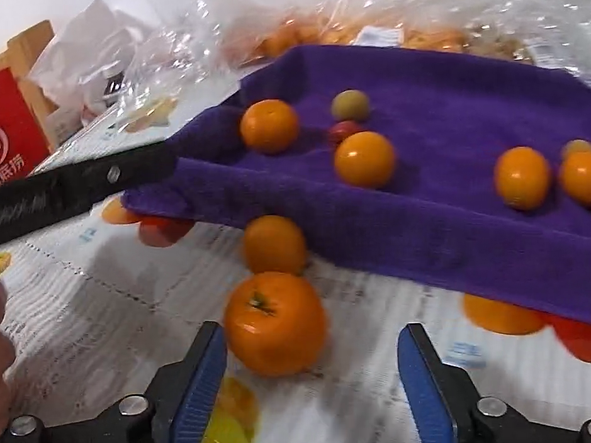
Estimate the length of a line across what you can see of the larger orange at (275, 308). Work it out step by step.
Actual size ≈ 4.0 cm
Edge pixels: (275, 272), (275, 375)
Size in the image = 375 - 272 = 103 px
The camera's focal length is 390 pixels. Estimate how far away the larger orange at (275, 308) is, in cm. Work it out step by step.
Distance from the camera = focal length × actual size / size in the image = 390 × 4.0 / 103 = 15.1 cm
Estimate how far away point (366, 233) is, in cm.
17.8
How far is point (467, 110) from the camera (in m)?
0.28
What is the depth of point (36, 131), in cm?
62.8
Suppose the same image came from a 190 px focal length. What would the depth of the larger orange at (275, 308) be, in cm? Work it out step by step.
Distance from the camera = focal length × actual size / size in the image = 190 × 4.0 / 103 = 7.4 cm
